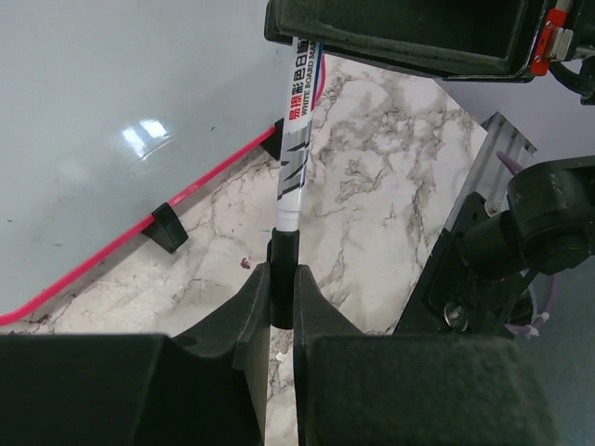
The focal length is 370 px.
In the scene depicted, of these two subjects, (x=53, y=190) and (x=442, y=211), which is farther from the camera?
(x=442, y=211)

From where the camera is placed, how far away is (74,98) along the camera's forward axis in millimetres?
188

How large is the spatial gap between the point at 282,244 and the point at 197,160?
0.512ft

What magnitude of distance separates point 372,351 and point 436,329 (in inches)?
13.95

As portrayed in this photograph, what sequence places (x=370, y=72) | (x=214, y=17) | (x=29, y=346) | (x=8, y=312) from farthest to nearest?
(x=370, y=72), (x=214, y=17), (x=8, y=312), (x=29, y=346)

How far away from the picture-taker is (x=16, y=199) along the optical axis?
0.179 metres

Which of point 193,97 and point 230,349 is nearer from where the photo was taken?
point 230,349

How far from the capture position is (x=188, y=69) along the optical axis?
239mm

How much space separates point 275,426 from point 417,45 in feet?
0.806

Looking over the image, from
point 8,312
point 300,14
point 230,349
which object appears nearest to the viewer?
point 230,349

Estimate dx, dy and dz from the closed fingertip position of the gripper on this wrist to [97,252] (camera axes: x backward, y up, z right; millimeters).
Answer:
(-74, 3, -119)

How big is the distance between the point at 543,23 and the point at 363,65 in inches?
16.10

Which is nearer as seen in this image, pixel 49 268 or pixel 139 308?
pixel 49 268

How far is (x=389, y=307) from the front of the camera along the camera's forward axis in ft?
1.114

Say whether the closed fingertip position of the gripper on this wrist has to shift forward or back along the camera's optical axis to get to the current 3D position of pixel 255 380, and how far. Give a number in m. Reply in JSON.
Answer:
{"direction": "back", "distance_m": 0.077}

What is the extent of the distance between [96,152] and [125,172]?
0.072 ft

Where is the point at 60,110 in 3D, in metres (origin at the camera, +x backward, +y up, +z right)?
(-0.184, 0.060, -0.122)

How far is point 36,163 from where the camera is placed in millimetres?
182

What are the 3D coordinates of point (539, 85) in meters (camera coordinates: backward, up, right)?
(-0.543, 0.213, 0.360)

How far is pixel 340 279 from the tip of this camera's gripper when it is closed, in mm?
187

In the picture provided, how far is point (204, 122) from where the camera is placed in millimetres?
264

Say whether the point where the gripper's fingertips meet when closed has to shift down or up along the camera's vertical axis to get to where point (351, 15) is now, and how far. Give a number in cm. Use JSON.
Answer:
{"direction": "up", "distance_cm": 8.6}

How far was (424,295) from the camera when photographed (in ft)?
1.187

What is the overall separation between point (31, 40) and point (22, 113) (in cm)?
3.3

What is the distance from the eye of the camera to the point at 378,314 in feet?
1.086

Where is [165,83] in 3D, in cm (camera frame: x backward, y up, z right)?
(-22.9, 9.1, -8.5)

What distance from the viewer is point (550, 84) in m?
0.534
